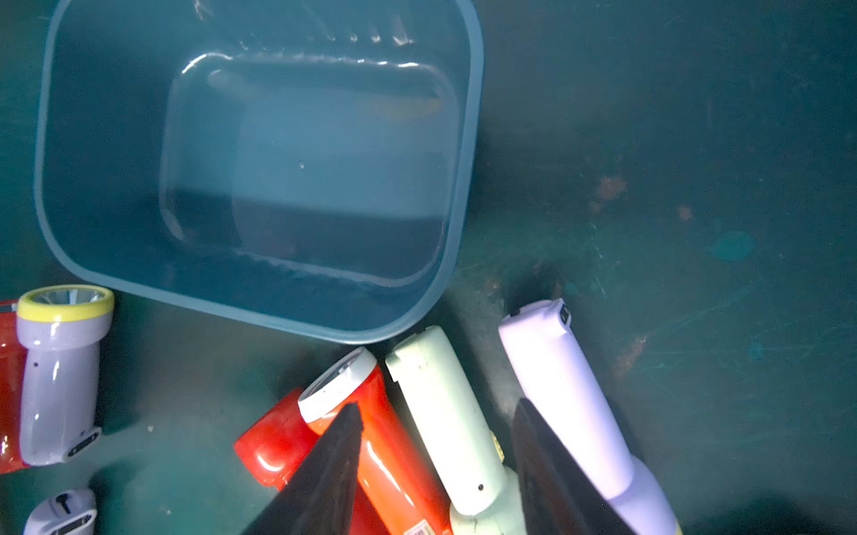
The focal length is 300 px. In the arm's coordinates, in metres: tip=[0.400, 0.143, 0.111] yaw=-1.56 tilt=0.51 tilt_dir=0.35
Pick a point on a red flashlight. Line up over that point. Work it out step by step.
Red flashlight: pixel (400, 485)
Spot straight below the gripper: (463, 347)
Offset right in the picture ≈ -0.035 m
Offset up in the picture ≈ -0.071 m
Picture right, in the arm's axes = (cos(yaw), sin(yaw)) = (cos(-1.56), sin(-1.56)) = (0.011, -1.000)
Picture up, in the arm's axes = (-sin(yaw), cos(yaw)) = (1.000, 0.011)
Move = offset right * picture right + offset up * picture up = -0.035 * (0.011, -1.000) + (-0.071) * (1.000, 0.011) = (-0.071, 0.034) m
New position = tip + move = (0.400, 0.143) + (-0.071, 0.034) = (0.329, 0.177) m
Distance to move = sqrt((-0.071)^2 + 0.034^2) = 0.079 m
Lined up already (within 0.02 m)? 0.079 >= 0.02, so no
